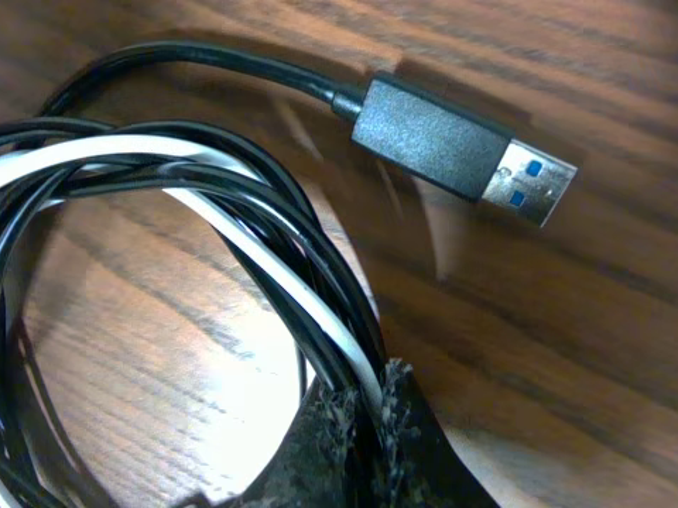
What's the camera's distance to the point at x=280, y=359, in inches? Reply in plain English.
The distance from the camera to the point at x=280, y=359 is 4.2 in.
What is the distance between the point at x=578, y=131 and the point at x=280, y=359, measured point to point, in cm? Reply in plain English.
Straight-line distance, the point at x=578, y=131 to the point at x=280, y=359: 7.8 cm.
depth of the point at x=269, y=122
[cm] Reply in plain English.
The point at x=269, y=122 lies at roughly 10.2 cm from the camera.
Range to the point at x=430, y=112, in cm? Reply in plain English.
From the lens, the point at x=430, y=112 is about 8.4 cm away.
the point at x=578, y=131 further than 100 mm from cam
No.
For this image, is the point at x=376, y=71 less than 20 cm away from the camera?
Yes.
